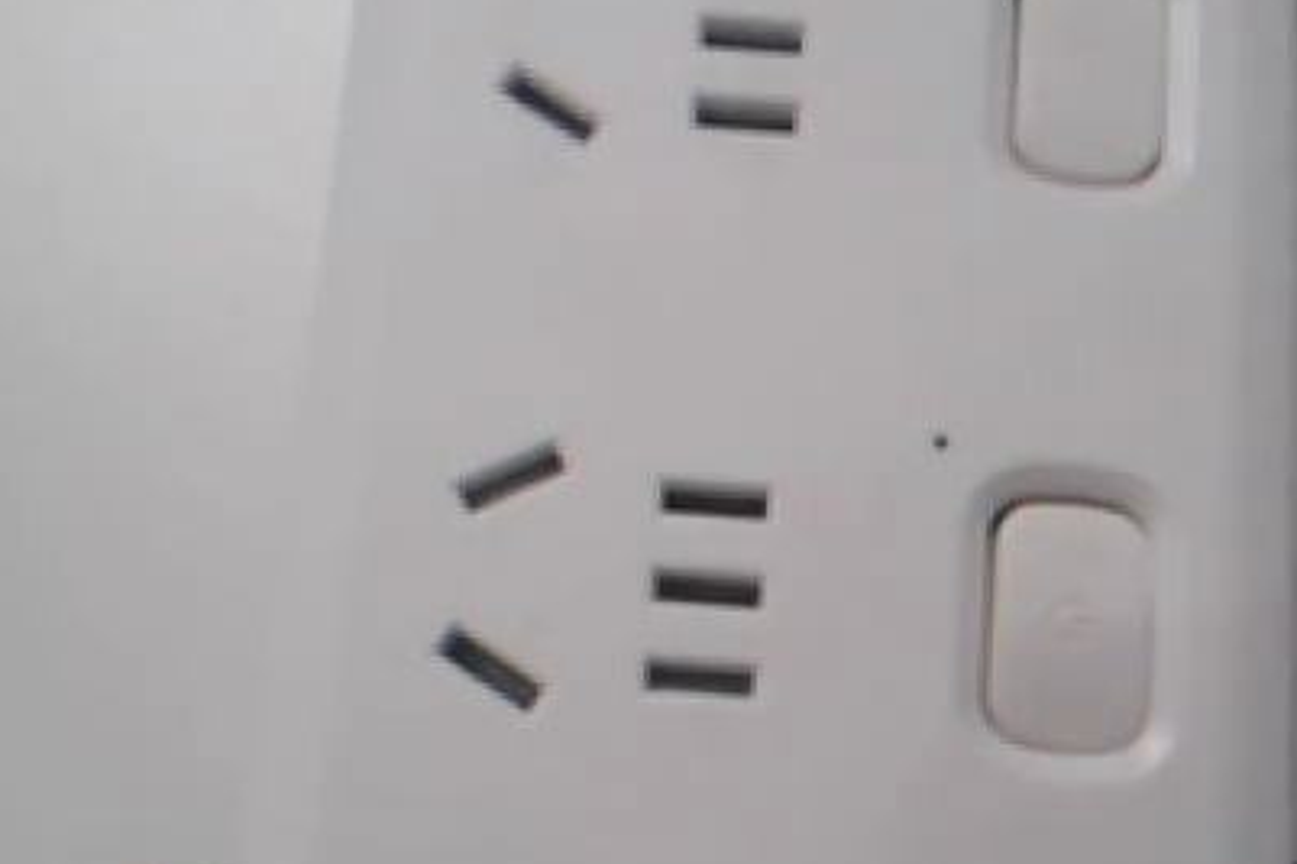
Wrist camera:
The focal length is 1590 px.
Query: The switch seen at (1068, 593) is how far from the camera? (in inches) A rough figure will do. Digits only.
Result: 4
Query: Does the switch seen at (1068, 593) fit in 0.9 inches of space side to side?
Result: Yes
